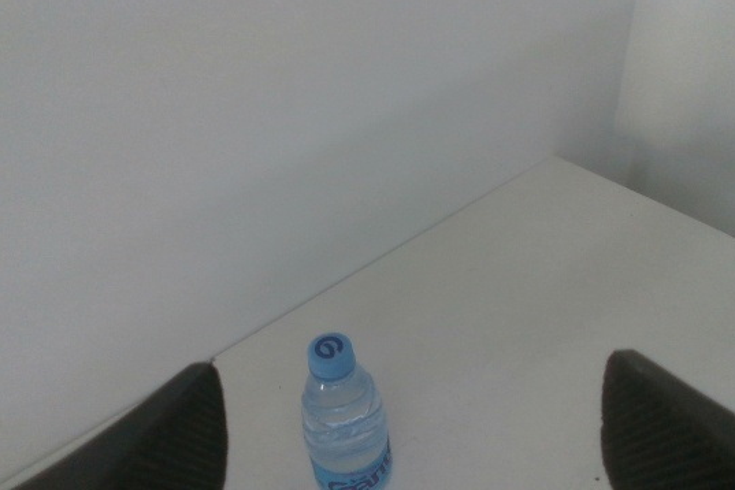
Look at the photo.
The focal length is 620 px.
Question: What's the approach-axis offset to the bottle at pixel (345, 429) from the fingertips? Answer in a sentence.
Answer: The bottle at pixel (345, 429) lies ahead of the gripper tips, along the gripper axis, by 25.7 cm.

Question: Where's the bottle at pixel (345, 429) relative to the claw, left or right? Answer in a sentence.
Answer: Relative to the end effector, the bottle at pixel (345, 429) falls on the left.

